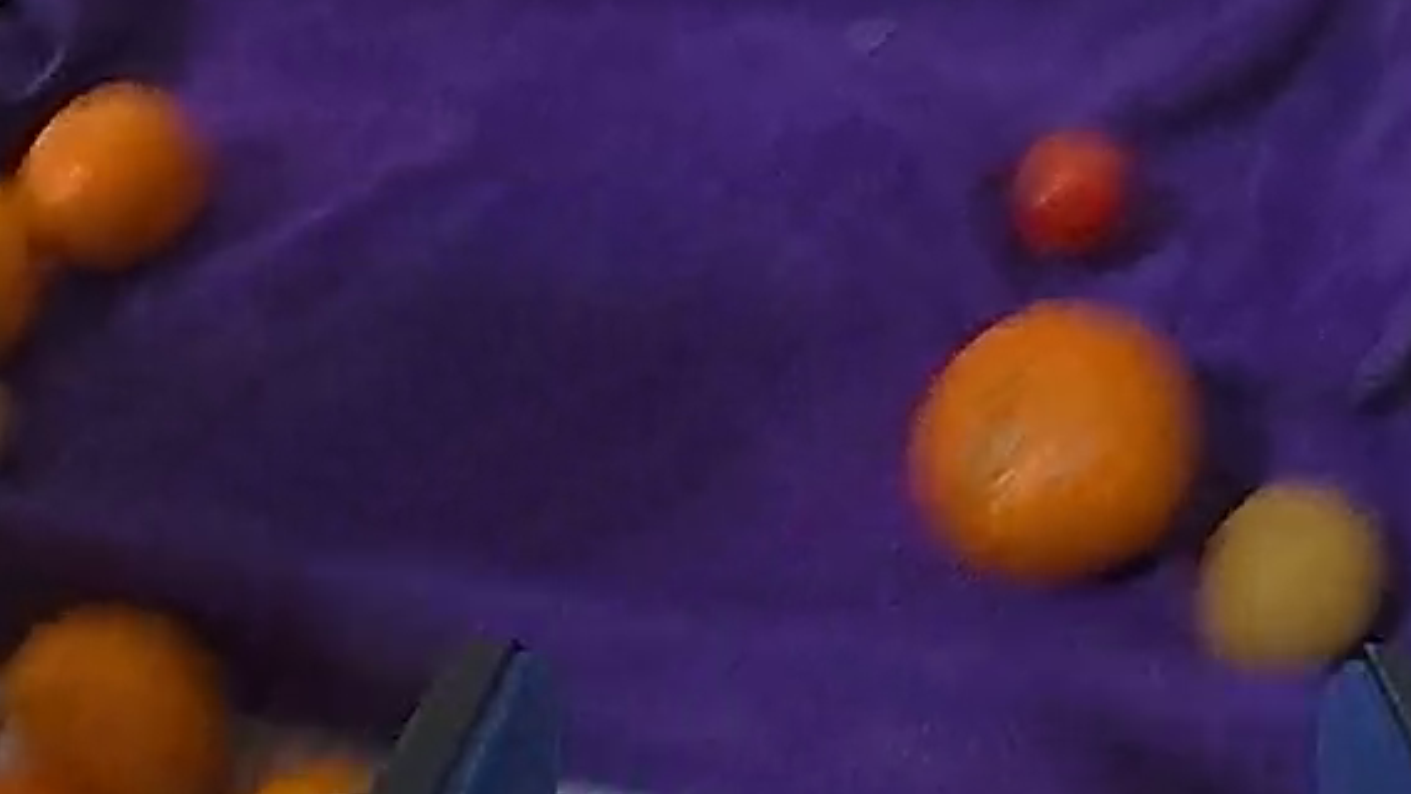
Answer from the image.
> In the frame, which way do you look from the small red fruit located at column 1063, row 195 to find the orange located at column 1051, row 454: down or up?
down
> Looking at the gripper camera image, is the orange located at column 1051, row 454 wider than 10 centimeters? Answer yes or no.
no
